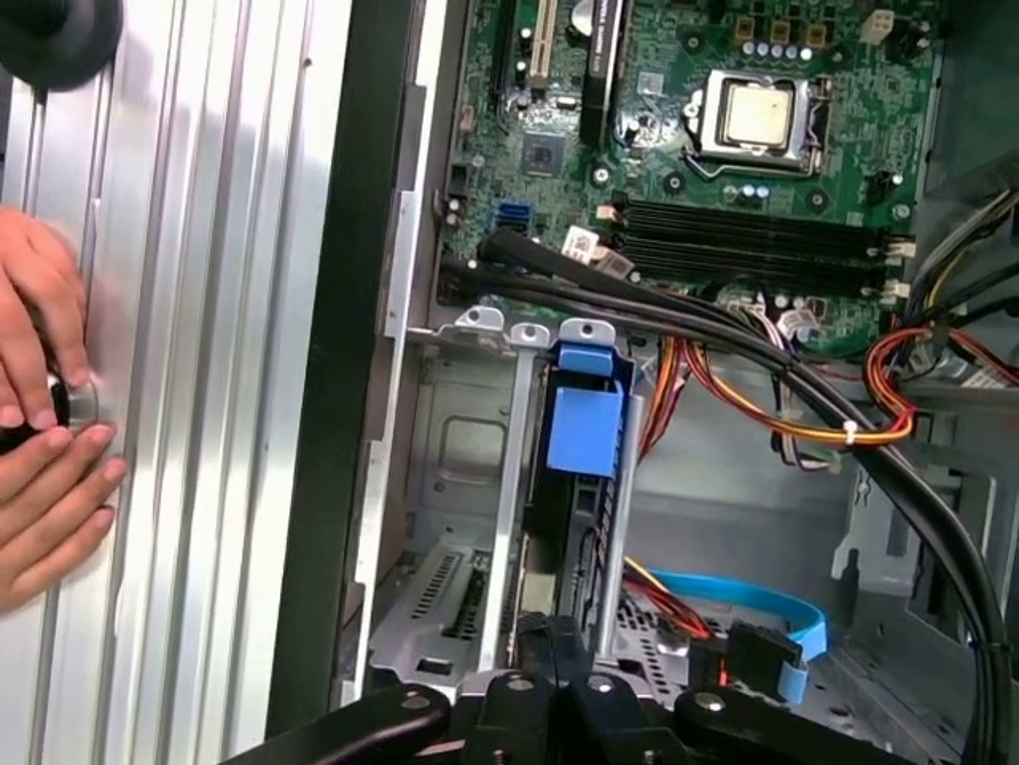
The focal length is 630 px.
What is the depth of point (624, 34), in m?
0.262
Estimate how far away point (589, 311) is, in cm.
26.3
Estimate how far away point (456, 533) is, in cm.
35.6
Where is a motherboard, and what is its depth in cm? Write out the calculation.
Location: (726, 147)
Edges: (456, 121), (920, 182)
Apparent size = √((920 - 456)² + (182 - 121)²) = 468 px
Physical size ≈ 24.6 cm
Distance = focal length × physical size / apparent size = 630 × 24.6 / 468 = 33.1 cm
